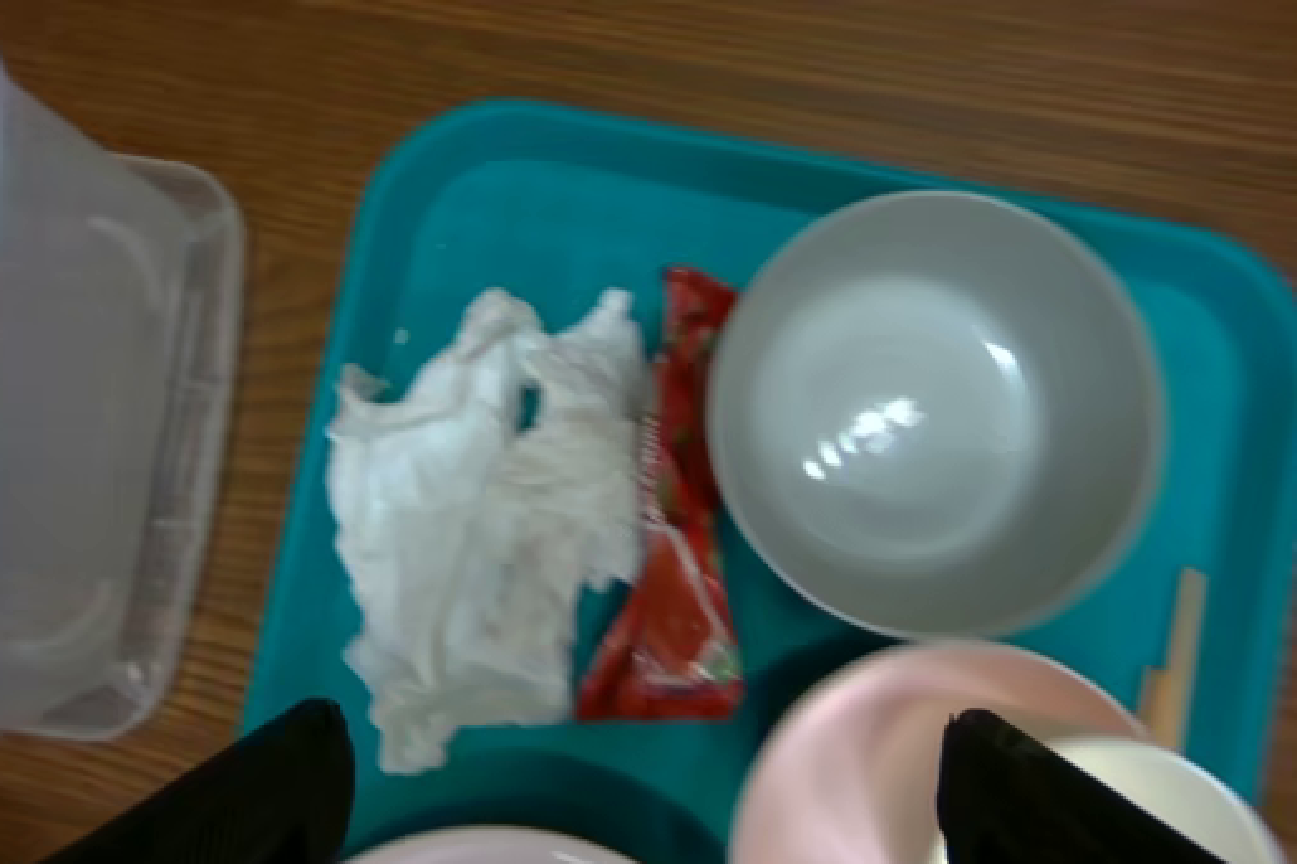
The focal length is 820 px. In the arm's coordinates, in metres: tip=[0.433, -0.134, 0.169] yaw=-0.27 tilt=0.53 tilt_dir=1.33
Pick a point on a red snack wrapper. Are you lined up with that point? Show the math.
Red snack wrapper: at (678, 515)
Spot straight below the gripper: (651, 608)
Gap right in the image ≈ 0.007 m
Gap up in the image ≈ 0.027 m
Image right, in the arm's axes = (cos(yaw), sin(yaw)) = (cos(-0.27), sin(-0.27)) = (0.964, -0.267)
Image up, in the arm's axes = (-sin(yaw), cos(yaw)) = (0.267, 0.964)
Move = gap right × image right + gap up × image up = 0.007 × (0.964, -0.267) + 0.027 × (0.267, 0.964) = (0.014, 0.024) m
Target = tip + move = (0.433, -0.134) + (0.014, 0.024) = (0.447, -0.110) m
Length of the move = √(0.014² + 0.024²) = 0.028 m
Lined up (within 0.02 m)? 0.028 ≥ 0.02, so no
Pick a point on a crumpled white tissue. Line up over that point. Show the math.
Crumpled white tissue: at (472, 515)
Spot straight below the gripper: (651, 608)
Gap right in the image ≈ -0.052 m
Gap up in the image ≈ 0.026 m
Image right, in the arm's axes = (cos(yaw), sin(yaw)) = (cos(-0.27), sin(-0.27)) = (0.964, -0.267)
Image up, in the arm's axes = (-sin(yaw), cos(yaw)) = (0.267, 0.964)
Move = gap right × image right + gap up × image up = -0.052 × (0.964, -0.267) + 0.026 × (0.267, 0.964) = (-0.043, 0.039) m
Target = tip + move = (0.433, -0.134) + (-0.043, 0.039) = (0.390, -0.095) m
Length of the move = √((-0.043)² + 0.039²) = 0.058 m
Already lined up (within 0.02 m)? 0.058 ≥ 0.02, so no
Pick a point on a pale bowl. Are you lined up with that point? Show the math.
Pale bowl: at (928, 414)
Spot straight below the gripper: (651, 608)
Gap right in the image ≈ 0.086 m
Gap up in the image ≈ 0.059 m
Image right, in the arm's axes = (cos(yaw), sin(yaw)) = (cos(-0.27), sin(-0.27)) = (0.964, -0.267)
Image up, in the arm's axes = (-sin(yaw), cos(yaw)) = (0.267, 0.964)
Move = gap right × image right + gap up × image up = 0.086 × (0.964, -0.267) + 0.059 × (0.267, 0.964) = (0.099, 0.034) m
Target = tip + move = (0.433, -0.134) + (0.099, 0.034) = (0.532, -0.100) m
Length of the move = √(0.099² + 0.034²) = 0.105 m
Lined up (within 0.02 m)? 0.105 ≥ 0.02, so no
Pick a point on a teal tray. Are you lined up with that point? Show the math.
Teal tray: at (472, 175)
Spot straight below the gripper: (651, 608)
Gap right in the image ≈ -0.062 m
Gap up in the image ≈ 0.139 m
Image right, in the arm's axes = (cos(yaw), sin(yaw)) = (cos(-0.27), sin(-0.27)) = (0.964, -0.267)
Image up, in the arm's axes = (-sin(yaw), cos(yaw)) = (0.267, 0.964)
Move = gap right × image right + gap up × image up = -0.062 × (0.964, -0.267) + 0.139 × (0.267, 0.964) = (-0.023, 0.151) m
Target = tip + move = (0.433, -0.134) + (-0.023, 0.151) = (0.410, 0.017) m
Length of the move = √((-0.023)² + 0.151²) = 0.153 m
Lined up (within 0.02 m)? 0.153 ≥ 0.02, so no
